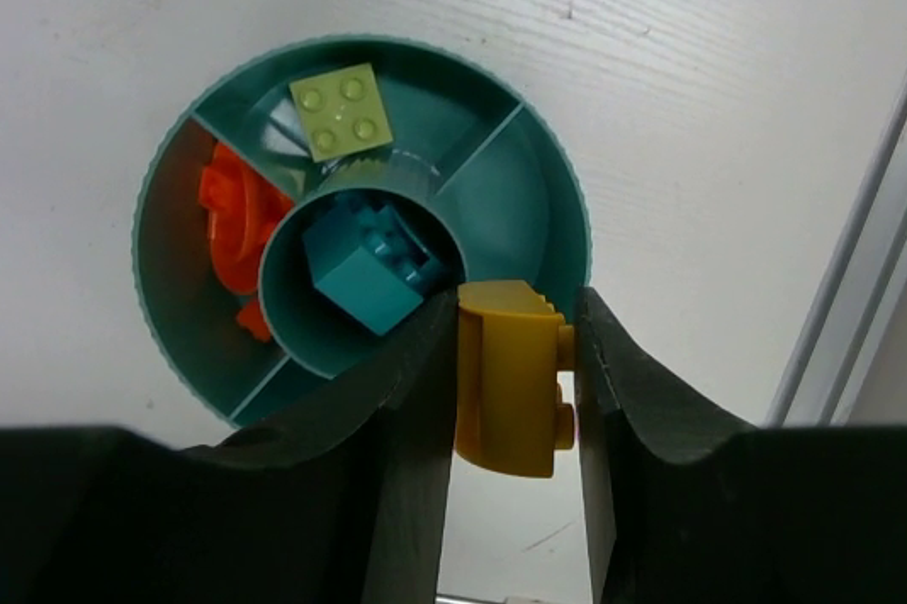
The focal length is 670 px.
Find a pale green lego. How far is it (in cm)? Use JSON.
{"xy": [340, 107], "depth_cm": 25.5}
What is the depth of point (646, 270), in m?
0.34
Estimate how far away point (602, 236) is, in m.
0.34
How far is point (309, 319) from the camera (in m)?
0.21
